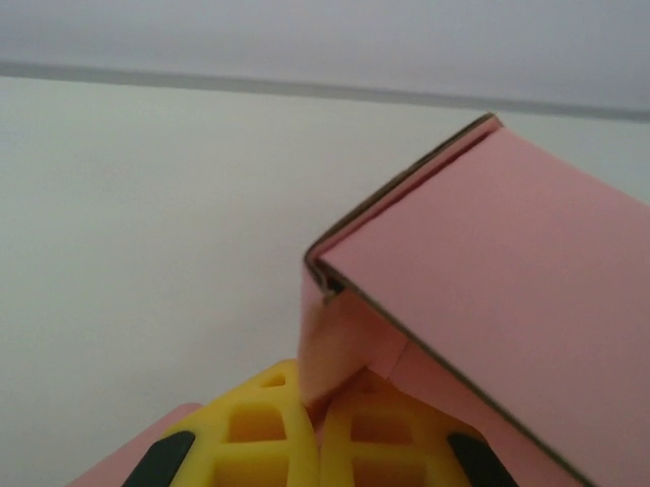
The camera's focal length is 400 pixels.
Please give distance of the spot at <38, 330> from the spot at <92, 90>. In inches, please. Format: JSON
=> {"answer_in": 9.1}
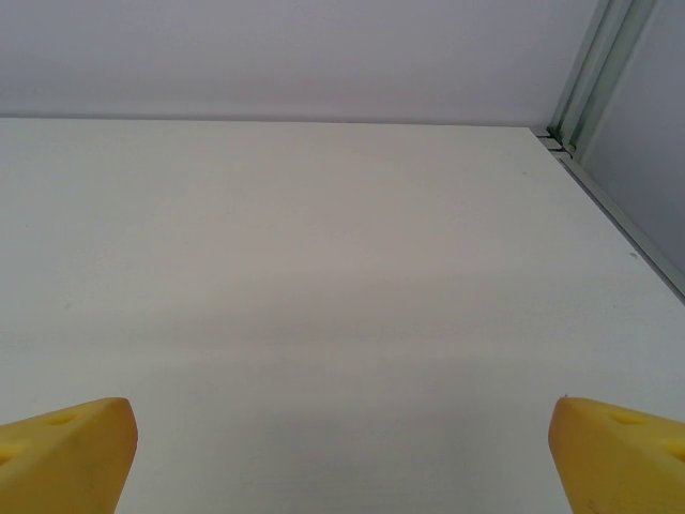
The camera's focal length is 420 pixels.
Please give distance of the spot at <472, 179> from the spot at <33, 392>. In inches, please. Format: JSON
=> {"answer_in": 12.3}
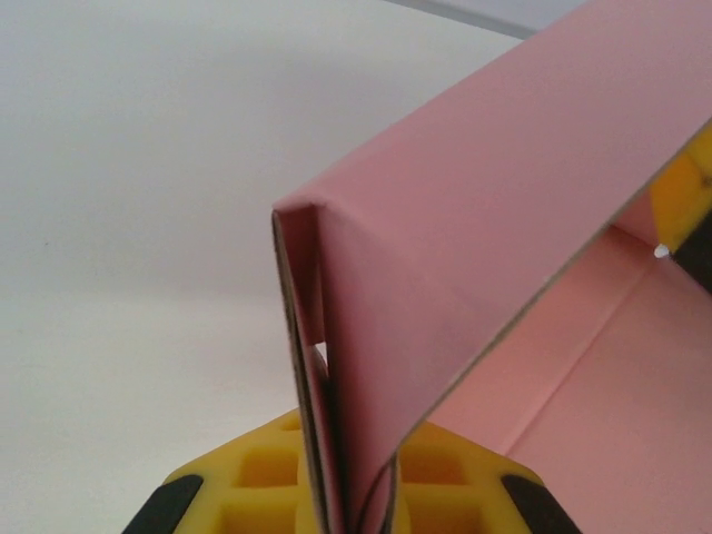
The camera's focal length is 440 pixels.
Please give distance of the spot at <200, 352> from the spot at <59, 455>. In inches, please. Format: JSON
=> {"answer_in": 3.5}
